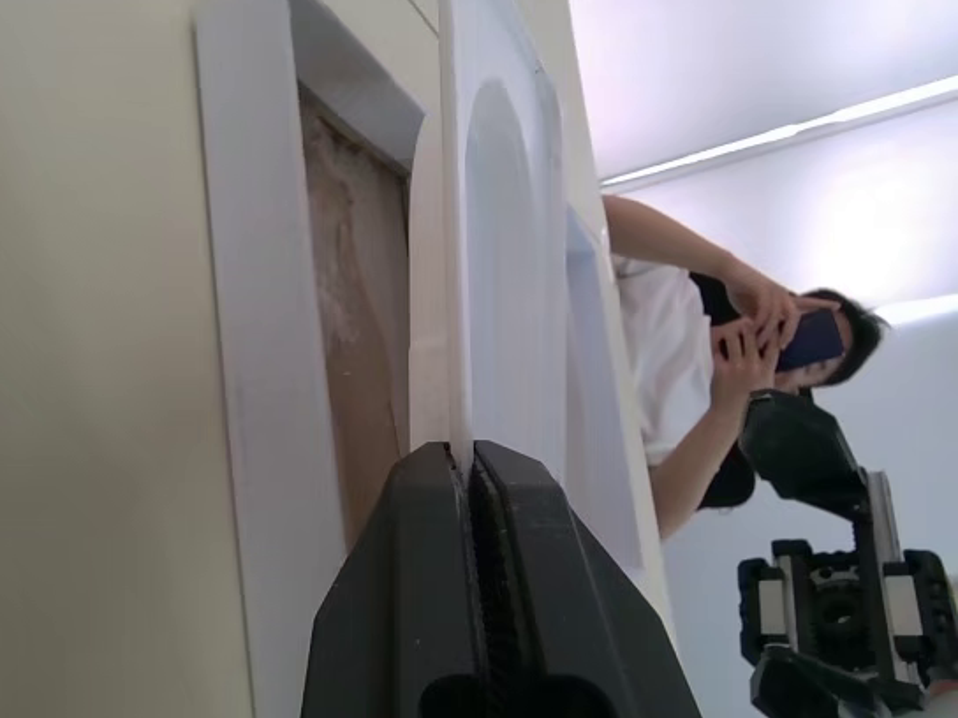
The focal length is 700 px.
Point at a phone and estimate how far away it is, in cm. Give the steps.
Pixel: (819, 344)
Opposite edges: (799, 320), (812, 363)
Apparent span = sqrt((812 - 799)^2 + (363 - 320)^2) = 45 px
True span: about 6.0 cm
Depth = focal length * true span / apparent span = 700 * 6.0 / 45 = 93.3 cm
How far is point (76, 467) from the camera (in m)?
0.118
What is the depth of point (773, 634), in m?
0.243
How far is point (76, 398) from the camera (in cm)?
12.1
